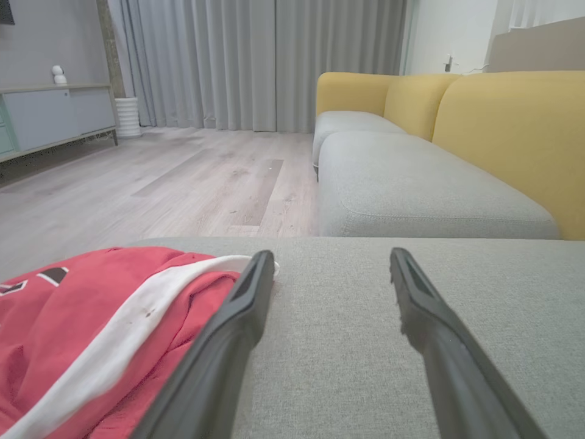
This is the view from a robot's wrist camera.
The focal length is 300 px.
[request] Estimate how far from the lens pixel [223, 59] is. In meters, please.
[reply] 3.53 m
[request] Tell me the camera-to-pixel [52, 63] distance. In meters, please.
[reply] 2.57 m
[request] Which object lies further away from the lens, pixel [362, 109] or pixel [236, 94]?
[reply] pixel [236, 94]
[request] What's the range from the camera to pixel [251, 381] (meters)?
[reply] 0.23 m
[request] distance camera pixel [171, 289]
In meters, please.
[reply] 0.22 m
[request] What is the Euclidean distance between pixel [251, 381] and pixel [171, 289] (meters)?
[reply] 0.10 m
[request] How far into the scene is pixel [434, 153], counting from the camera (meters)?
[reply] 1.11 m
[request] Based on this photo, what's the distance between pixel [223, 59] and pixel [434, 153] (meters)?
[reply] 3.17 m
